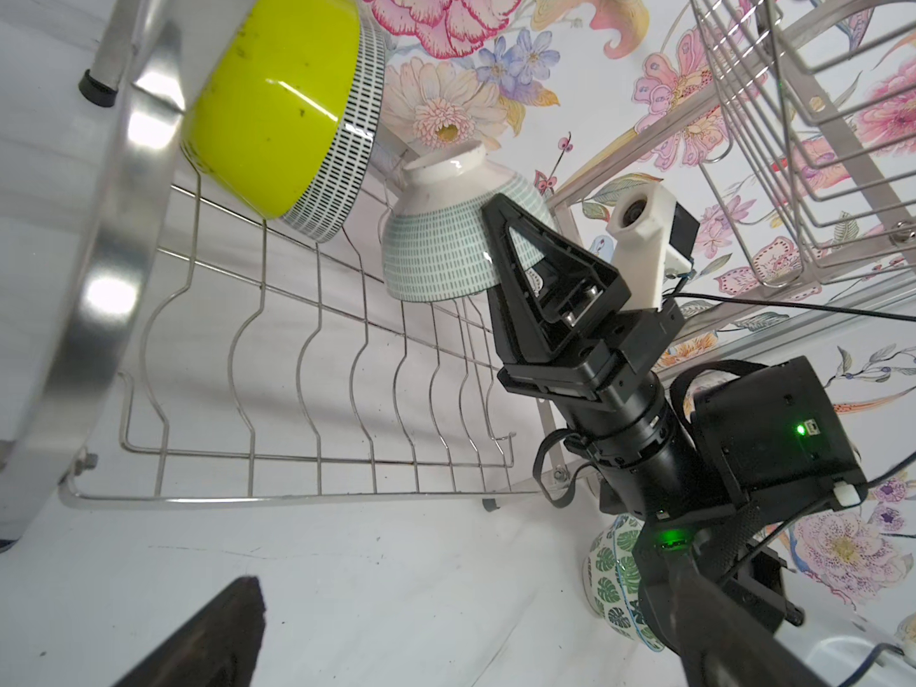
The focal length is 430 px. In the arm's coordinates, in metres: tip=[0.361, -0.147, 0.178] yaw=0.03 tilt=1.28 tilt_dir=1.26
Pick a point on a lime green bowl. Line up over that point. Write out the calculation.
Lime green bowl: at (268, 114)
Going straight down, the gripper lands at: (165, 663)
Error right in the picture ≈ -0.072 m, ignoring height (the point only appears right of the landing spot because of the viewpoint)
Error up in the picture ≈ 0.171 m
Picture right, in the arm's axes = (cos(yaw), sin(yaw)) = (cos(0.03), sin(0.03)) = (1.000, 0.030)
Picture up, in the arm's axes = (-sin(yaw), cos(yaw)) = (-0.030, 1.000)
Move = error right × picture right + error up × picture up = -0.072 × (1.000, 0.030) + 0.171 × (-0.030, 1.000) = (-0.077, 0.169) m
Target = tip + move = (0.361, -0.147) + (-0.077, 0.169) = (0.284, 0.022) m
Distance to move = √((-0.077)² + 0.169²) = 0.186 m
Lined up before moving (within 0.02 m)? 0.186 ≥ 0.02, so no
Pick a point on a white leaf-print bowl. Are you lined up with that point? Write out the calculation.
White leaf-print bowl: at (612, 577)
Going straight down, the gripper lands at: (165, 663)
Error right in the picture ≈ 0.357 m
Error up in the picture ≈ 0.082 m
Picture right, in the arm's axes = (cos(yaw), sin(yaw)) = (cos(0.03), sin(0.03)) = (1.000, 0.030)
Picture up, in the arm's axes = (-sin(yaw), cos(yaw)) = (-0.030, 1.000)
Move = error right × picture right + error up × picture up = 0.357 × (1.000, 0.030) + 0.082 × (-0.030, 1.000) = (0.355, 0.093) m
Target = tip + move = (0.361, -0.147) + (0.355, 0.093) = (0.716, -0.054) m
Distance to move = √(0.355² + 0.093²) = 0.367 m
Lined up (within 0.02 m)? 0.367 ≥ 0.02, so no
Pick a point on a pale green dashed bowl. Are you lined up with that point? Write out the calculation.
Pale green dashed bowl: at (440, 252)
Going straight down, the gripper lands at: (165, 663)
Error right in the picture ≈ 0.022 m
Error up in the picture ≈ 0.165 m
Picture right, in the arm's axes = (cos(yaw), sin(yaw)) = (cos(0.03), sin(0.03)) = (1.000, 0.030)
Picture up, in the arm's axes = (-sin(yaw), cos(yaw)) = (-0.030, 1.000)
Move = error right × picture right + error up × picture up = 0.022 × (1.000, 0.030) + 0.165 × (-0.030, 1.000) = (0.017, 0.166) m
Target = tip + move = (0.361, -0.147) + (0.017, 0.166) = (0.378, 0.019) m
Distance to move = √(0.017² + 0.166²) = 0.167 m
Lined up (within 0.02 m)? 0.167 ≥ 0.02, so no
